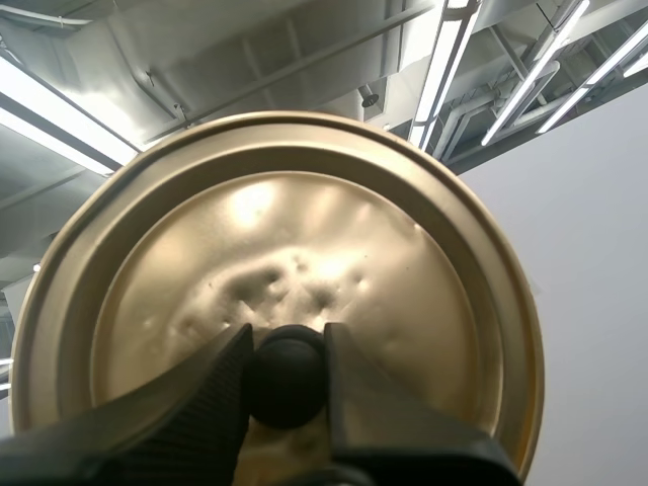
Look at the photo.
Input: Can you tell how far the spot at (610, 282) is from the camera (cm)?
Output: I'd estimate 72.7 centimetres.
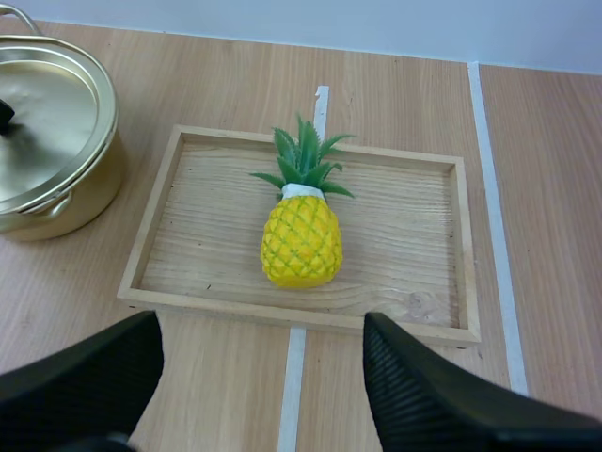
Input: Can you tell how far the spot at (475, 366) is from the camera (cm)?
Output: I'd estimate 27.2 centimetres.
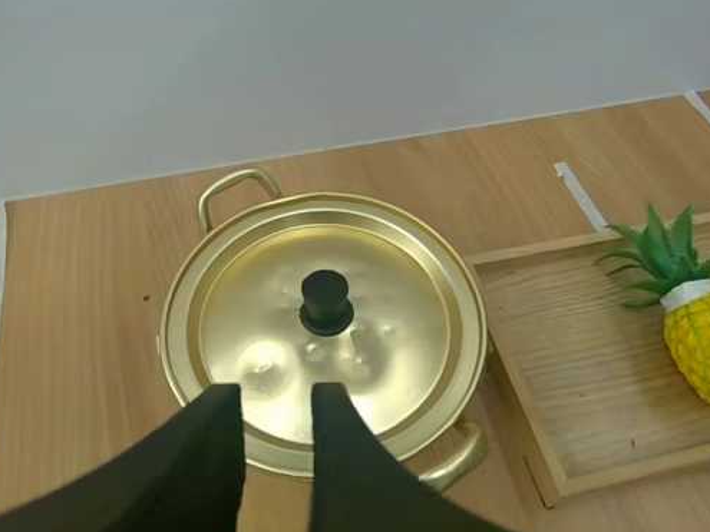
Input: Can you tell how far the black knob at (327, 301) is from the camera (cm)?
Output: I'd estimate 27.2 centimetres.
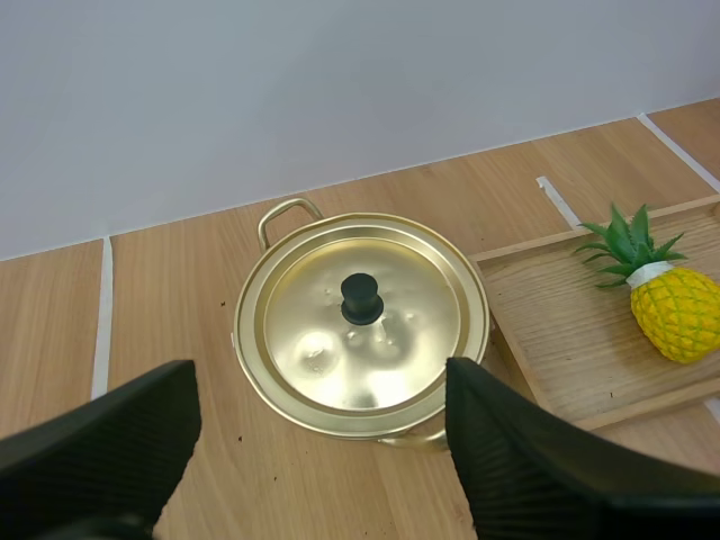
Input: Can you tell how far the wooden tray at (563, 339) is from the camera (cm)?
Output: I'd estimate 34.9 centimetres.
